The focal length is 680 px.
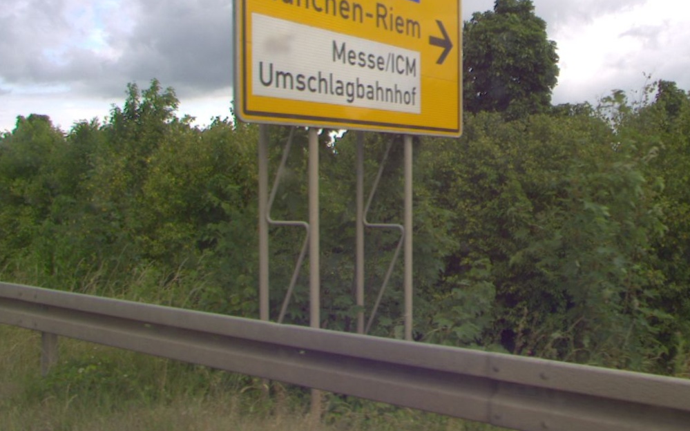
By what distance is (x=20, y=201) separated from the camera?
1129 inches

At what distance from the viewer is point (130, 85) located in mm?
24421

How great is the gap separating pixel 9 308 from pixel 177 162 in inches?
573

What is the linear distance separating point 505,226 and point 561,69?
868 cm

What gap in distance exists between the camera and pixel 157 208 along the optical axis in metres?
19.1

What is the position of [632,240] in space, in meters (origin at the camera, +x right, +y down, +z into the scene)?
(2.37, 0.21, 5.36)

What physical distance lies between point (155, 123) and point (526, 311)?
587 inches

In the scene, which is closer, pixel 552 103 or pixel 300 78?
pixel 300 78

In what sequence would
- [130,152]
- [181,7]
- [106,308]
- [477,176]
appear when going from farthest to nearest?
[130,152]
[477,176]
[106,308]
[181,7]

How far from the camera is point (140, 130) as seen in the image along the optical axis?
77.3ft

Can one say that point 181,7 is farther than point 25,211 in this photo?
No

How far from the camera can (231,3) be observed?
13.7ft

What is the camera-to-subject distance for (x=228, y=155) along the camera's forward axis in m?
19.6

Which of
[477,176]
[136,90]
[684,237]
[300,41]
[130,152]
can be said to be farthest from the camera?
[136,90]

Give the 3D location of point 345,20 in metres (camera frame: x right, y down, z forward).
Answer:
(0.01, -1.29, 4.68)

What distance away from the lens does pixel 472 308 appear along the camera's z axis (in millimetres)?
13689

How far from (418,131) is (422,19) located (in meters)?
0.86

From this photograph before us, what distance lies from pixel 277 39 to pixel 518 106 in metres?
15.2

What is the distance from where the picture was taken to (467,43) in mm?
5738

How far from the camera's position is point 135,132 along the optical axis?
918 inches

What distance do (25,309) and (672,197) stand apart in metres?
11.0

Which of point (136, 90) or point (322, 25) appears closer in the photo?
point (322, 25)

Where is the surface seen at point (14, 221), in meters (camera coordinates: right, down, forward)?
(-11.91, 0.15, 26.84)
